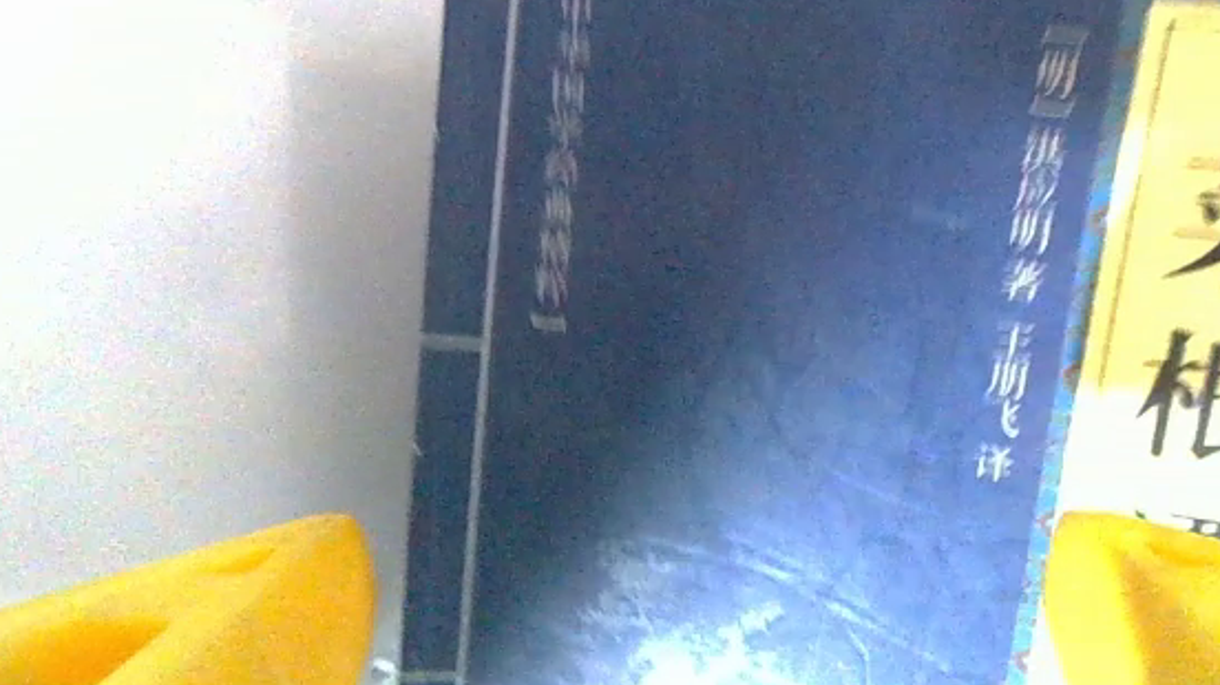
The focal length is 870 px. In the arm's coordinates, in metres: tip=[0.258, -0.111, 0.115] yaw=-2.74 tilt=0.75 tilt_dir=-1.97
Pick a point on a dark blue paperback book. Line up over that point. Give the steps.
Dark blue paperback book: at (759, 259)
Spot straight below the gripper: (589, 502)
Offset right in the picture: about 0.015 m
Offset up in the picture: about 0.033 m
Picture right, in the arm's axes = (cos(yaw), sin(yaw)) = (cos(-2.74), sin(-2.74)) = (-0.920, -0.391)
Picture up, in the arm's axes = (-sin(yaw), cos(yaw)) = (0.391, -0.920)
Move = offset right * picture right + offset up * picture up = 0.015 * (-0.920, -0.391) + 0.033 * (0.391, -0.920) = (-0.001, -0.036) m
Goal = tip + move = (0.258, -0.111) + (-0.001, -0.036) = (0.257, -0.147) m
Length of the move = sqrt((-0.001)^2 + (-0.036)^2) = 0.036 m
Lined up to begin with (within 0.02 m)? 0.036 >= 0.02, so no
